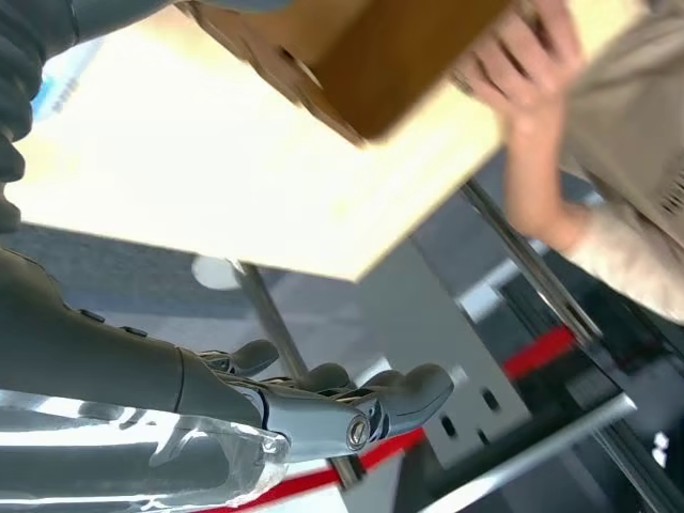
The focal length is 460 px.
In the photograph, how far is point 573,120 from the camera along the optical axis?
0.76 metres

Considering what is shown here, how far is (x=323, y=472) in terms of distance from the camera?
1276mm

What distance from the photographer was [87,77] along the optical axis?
265 millimetres

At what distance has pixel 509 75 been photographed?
1.186 feet

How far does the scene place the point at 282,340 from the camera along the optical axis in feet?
5.42

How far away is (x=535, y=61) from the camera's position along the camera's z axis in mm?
351

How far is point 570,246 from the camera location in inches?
25.66
